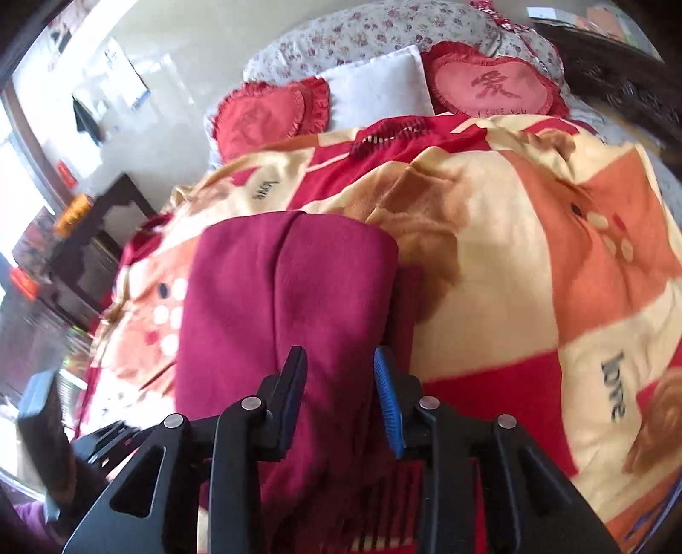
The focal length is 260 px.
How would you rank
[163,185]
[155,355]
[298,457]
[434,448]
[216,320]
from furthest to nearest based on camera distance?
[163,185] > [155,355] > [216,320] > [298,457] > [434,448]

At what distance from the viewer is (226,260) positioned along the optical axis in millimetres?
196

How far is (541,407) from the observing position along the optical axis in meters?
0.131

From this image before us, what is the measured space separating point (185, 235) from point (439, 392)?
41.4 cm

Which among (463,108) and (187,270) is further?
(463,108)

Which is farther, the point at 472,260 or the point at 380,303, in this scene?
the point at 472,260

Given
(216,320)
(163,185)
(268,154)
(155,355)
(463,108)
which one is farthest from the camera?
(163,185)

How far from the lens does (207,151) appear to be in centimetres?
115.1

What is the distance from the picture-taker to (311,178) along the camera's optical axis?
0.354 meters

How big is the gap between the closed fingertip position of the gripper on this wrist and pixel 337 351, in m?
0.005

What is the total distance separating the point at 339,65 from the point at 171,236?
66.8 cm

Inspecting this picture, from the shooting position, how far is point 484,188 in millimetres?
213

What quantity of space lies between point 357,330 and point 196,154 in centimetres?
151.2

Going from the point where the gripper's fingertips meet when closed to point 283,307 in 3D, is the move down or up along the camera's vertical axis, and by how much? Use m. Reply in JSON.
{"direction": "up", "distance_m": 0.024}

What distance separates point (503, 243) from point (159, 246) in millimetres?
563

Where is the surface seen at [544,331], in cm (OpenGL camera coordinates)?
(15.7, -3.5, -15.6)

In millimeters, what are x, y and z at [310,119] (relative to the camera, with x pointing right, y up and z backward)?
(-81, 428, -573)

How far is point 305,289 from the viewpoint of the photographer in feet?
0.504

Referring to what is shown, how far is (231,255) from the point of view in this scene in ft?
0.644

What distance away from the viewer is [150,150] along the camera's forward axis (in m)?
1.089

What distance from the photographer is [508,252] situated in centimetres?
18.4

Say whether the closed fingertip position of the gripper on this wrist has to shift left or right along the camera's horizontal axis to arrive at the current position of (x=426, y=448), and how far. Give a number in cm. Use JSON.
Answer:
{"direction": "right", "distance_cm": 2.3}

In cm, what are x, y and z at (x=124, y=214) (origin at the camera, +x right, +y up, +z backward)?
(-166.9, 54.5, -143.6)

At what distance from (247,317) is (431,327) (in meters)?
0.126

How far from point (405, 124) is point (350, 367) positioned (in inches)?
15.27

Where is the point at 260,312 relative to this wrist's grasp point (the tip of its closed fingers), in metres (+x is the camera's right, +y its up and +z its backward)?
(-0.053, 0.020, -0.031)
